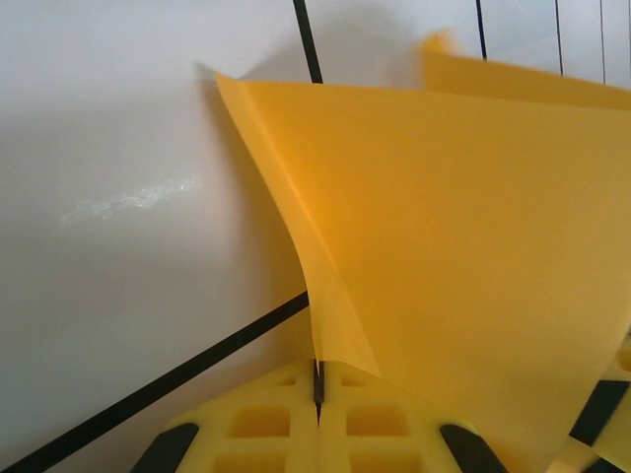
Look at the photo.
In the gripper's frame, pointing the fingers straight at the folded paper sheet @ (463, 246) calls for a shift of 34 mm to the right and 30 mm up.
